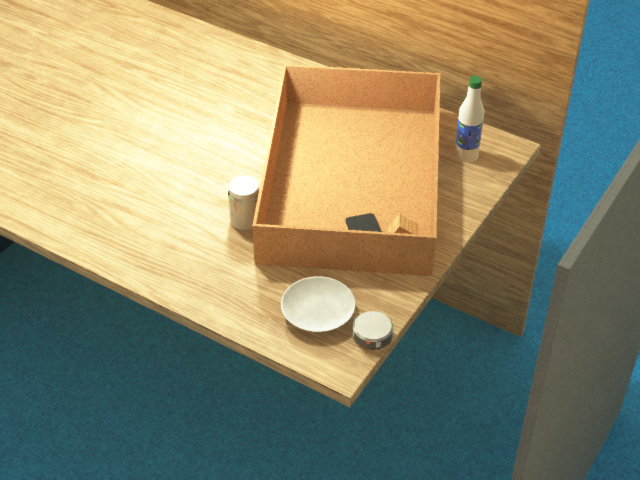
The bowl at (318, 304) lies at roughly 2.45 m from the camera.
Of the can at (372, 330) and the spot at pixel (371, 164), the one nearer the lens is the can at (372, 330).
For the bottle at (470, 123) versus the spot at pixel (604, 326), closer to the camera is the spot at pixel (604, 326).
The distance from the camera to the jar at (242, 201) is 2.55 m.
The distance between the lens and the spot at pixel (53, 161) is 2.79 m.
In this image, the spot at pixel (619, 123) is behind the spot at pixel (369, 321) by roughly 1.91 m.
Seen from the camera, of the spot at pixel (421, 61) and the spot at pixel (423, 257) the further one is the spot at pixel (421, 61).
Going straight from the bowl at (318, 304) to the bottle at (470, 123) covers 0.61 m.
